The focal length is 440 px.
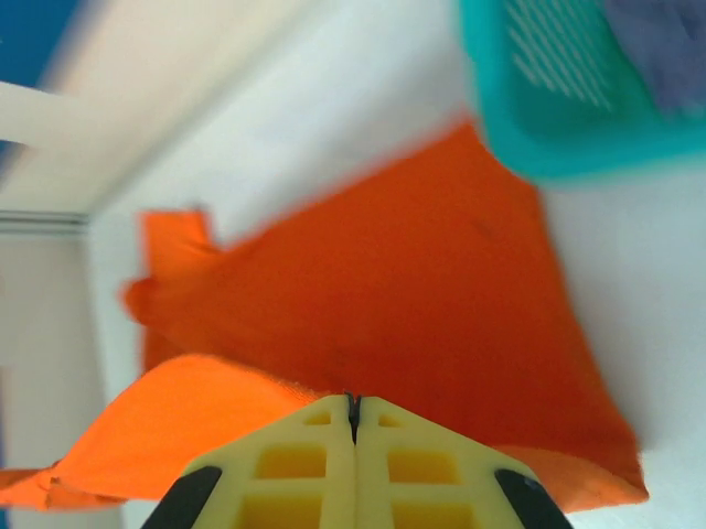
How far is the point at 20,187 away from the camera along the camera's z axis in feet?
2.106

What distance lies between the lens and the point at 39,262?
759 mm

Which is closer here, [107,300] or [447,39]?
[447,39]

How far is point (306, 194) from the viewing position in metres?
0.390

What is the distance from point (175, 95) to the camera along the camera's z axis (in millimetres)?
485

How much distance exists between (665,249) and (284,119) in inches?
12.60

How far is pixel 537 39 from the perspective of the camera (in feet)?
0.600

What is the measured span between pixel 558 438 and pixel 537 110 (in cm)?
18.3

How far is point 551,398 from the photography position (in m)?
0.251

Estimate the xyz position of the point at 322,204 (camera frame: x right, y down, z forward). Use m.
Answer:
(-0.024, -0.052, 0.376)

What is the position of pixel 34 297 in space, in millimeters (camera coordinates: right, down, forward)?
(-548, 56, 743)

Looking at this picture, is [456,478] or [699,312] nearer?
[456,478]

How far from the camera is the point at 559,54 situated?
0.192m

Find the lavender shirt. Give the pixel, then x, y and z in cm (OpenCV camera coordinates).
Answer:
(664, 47), at (15.3, -10.6, 20.9)

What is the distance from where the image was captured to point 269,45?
418 millimetres

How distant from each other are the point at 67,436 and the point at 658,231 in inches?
34.34

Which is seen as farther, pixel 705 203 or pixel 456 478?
pixel 705 203

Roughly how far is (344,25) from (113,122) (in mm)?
326
